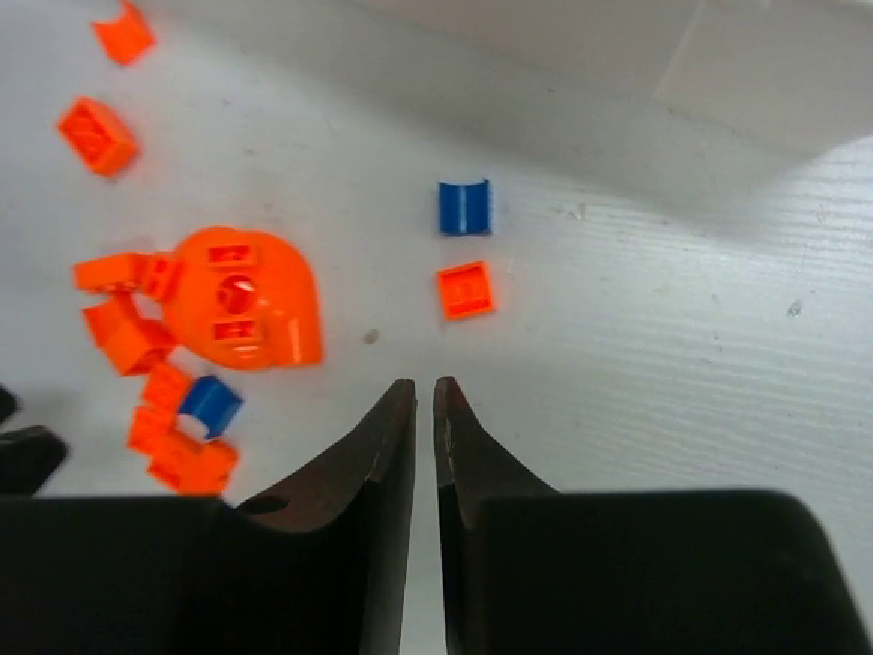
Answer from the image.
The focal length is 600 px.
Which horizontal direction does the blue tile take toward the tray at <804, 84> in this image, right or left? right
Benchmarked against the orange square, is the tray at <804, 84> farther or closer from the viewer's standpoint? closer
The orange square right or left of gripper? right
